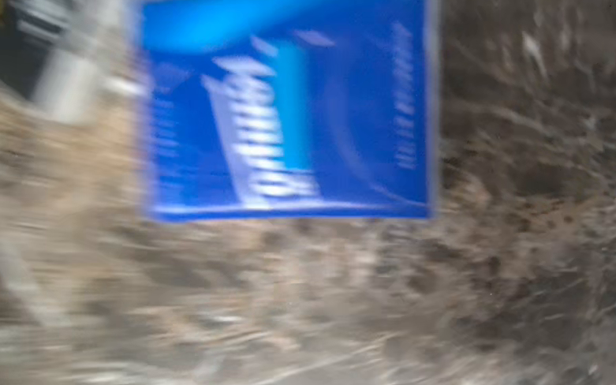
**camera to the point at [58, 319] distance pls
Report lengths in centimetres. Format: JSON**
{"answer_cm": 19.0}

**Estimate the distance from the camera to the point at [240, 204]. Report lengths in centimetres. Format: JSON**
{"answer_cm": 14.1}

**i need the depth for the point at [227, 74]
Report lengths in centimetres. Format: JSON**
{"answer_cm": 13.9}

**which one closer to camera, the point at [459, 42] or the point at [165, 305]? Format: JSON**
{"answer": "point at [459, 42]"}

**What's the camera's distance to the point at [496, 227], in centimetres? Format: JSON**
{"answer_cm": 14.9}

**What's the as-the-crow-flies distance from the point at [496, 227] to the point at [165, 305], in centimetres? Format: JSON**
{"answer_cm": 10.8}

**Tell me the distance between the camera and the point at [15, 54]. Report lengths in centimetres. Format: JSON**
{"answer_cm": 16.3}

